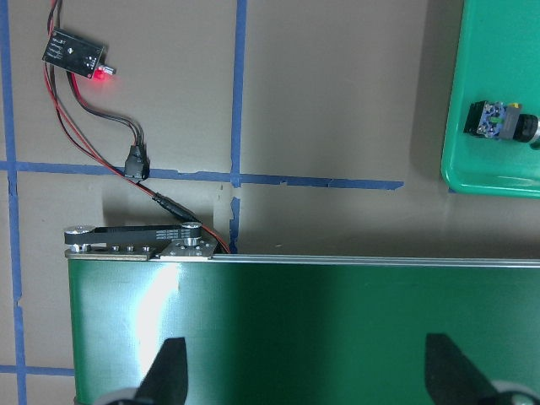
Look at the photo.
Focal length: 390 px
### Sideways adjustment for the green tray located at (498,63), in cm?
Seen from the wrist camera, the green tray located at (498,63) is offset from the fingertips by 22.6 centimeters right.

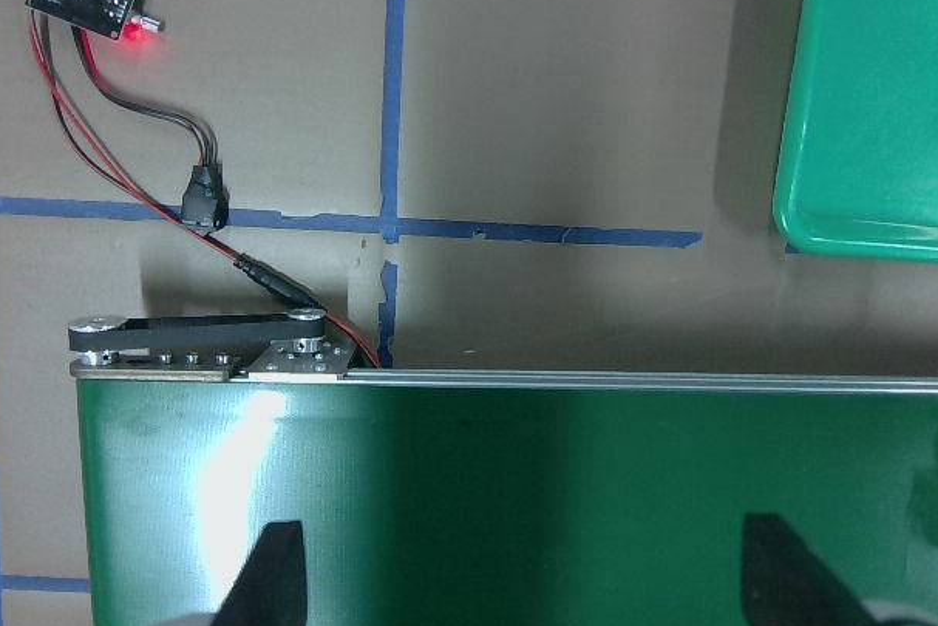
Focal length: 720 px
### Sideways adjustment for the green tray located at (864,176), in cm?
Seen from the wrist camera, the green tray located at (864,176) is offset from the fingertips by 22.3 centimeters right.

